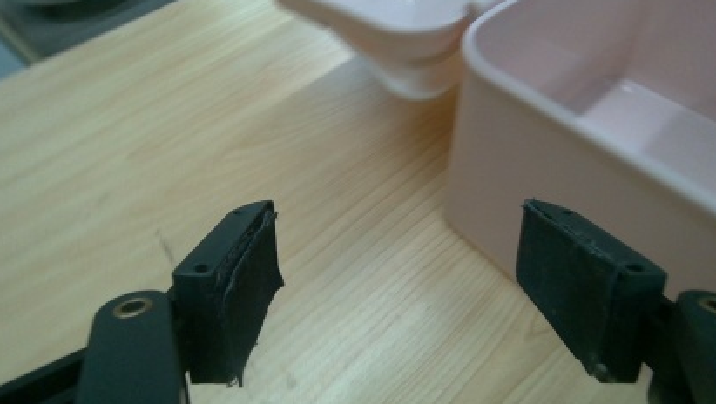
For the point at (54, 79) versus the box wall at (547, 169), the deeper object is the point at (54, 79).
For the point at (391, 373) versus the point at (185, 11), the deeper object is the point at (185, 11).
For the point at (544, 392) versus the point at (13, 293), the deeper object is the point at (13, 293).
